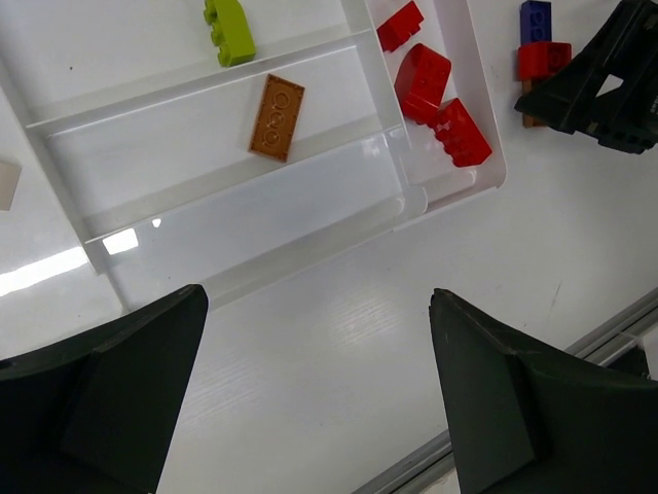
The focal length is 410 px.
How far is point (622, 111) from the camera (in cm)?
32.0
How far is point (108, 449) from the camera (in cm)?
8.7
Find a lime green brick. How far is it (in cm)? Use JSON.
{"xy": [224, 14], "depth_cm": 28.6}
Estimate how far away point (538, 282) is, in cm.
46.4
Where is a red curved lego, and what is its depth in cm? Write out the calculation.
Pixel: (424, 72)
Edges: (408, 118), (432, 51)
Apparent span = √((432 − 408)² + (118 − 51)²) = 71 px
Real span ≈ 5.8 cm
Depth = focal length × real span / apparent span = 410 × 5.8 / 71 = 33.5 cm
